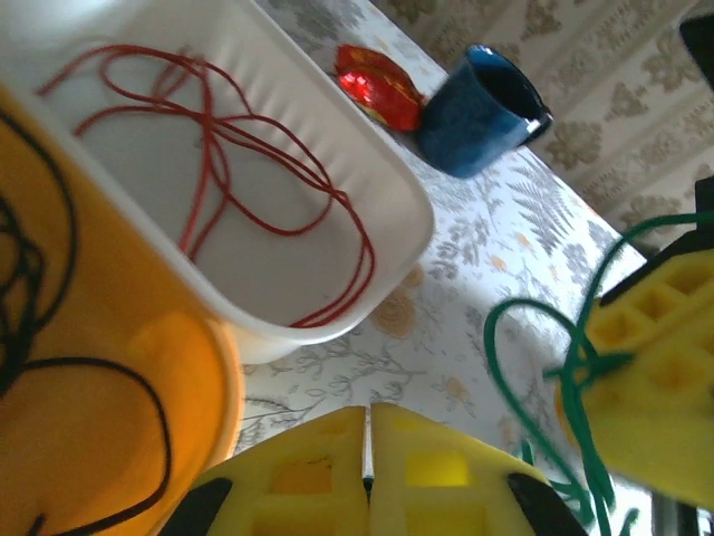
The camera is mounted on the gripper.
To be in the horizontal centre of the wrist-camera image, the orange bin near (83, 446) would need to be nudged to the right.
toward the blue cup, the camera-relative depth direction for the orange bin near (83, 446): farther
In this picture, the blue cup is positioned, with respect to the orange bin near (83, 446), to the right.
